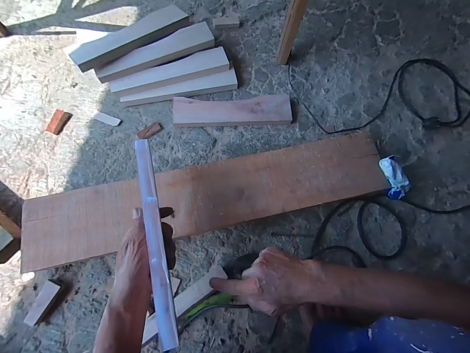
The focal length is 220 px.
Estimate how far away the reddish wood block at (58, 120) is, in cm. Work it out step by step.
Edge pixels: (64, 111), (52, 134)
Real size ~ 6.9 cm
Size in pixels = sqrt((64 - 52)**2 + (134 - 111)**2) = 26 px
Distance = focal length * real size / size in pixels = 220 * 6.9 / 26 = 58.4 cm
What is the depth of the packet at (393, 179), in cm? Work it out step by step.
Edge pixels: (389, 156), (401, 198)
Real size ~ 10.3 cm
Size in pixels = sqrt((401 - 389)**2 + (198 - 156)**2) = 44 px
Distance = focal length * real size / size in pixels = 220 * 10.3 / 44 = 51.5 cm
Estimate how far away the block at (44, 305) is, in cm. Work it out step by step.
Edge pixels: (55, 282), (29, 325)
Real size ~ 10.9 cm
Size in pixels = sqrt((55 - 29)**2 + (325 - 282)**2) = 50 px
Distance = focal length * real size / size in pixels = 220 * 10.9 / 50 = 48.0 cm
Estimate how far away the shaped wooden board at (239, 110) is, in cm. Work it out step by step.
Edge pixels: (172, 112), (291, 109)
Real size ~ 33.8 cm
Size in pixels = sqrt((291 - 172)**2 + (112 - 109)**2) = 119 px
Distance = focal length * real size / size in pixels = 220 * 33.8 / 119 = 62.5 cm
